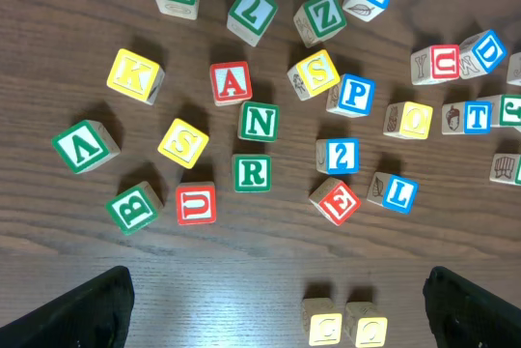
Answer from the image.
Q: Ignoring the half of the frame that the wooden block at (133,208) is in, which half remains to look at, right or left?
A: right
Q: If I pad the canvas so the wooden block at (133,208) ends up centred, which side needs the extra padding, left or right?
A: left
